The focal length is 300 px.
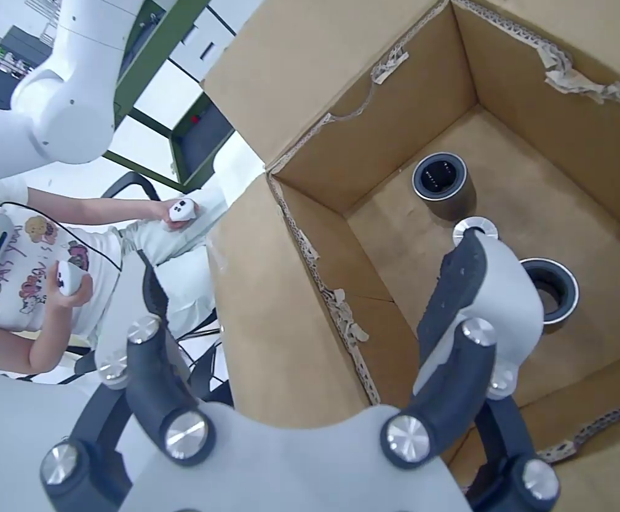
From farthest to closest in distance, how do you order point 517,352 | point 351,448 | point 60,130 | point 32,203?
point 32,203
point 60,130
point 517,352
point 351,448

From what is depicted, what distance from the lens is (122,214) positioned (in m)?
0.74

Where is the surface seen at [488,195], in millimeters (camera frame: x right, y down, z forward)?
(194, -66, 312)

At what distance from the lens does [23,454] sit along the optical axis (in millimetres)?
255

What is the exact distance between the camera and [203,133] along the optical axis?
39.26 inches

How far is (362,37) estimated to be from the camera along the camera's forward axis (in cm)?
24.3

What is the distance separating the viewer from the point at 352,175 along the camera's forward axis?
35.7 cm

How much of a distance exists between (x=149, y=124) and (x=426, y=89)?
41.85 inches

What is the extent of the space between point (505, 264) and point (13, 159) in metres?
0.49

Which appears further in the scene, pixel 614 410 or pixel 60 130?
pixel 60 130

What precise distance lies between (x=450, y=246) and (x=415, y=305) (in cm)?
7.8

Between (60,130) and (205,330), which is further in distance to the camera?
(205,330)

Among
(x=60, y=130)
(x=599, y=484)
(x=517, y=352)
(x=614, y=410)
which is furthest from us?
(x=60, y=130)

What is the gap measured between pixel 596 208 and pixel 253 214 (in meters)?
0.33

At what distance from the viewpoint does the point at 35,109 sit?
0.31 meters

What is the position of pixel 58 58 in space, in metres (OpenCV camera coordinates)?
(-0.298, -0.231, 0.305)

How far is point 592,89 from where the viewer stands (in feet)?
0.51

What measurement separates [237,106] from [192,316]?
1.911 ft

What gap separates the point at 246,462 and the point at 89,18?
44.4 centimetres

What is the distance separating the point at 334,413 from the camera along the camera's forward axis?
20.8 centimetres

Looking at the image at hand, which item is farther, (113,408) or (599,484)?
(599,484)

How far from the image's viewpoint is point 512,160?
30.2 cm

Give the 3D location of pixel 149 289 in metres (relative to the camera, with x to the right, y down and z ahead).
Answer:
(-0.054, 0.011, 0.097)
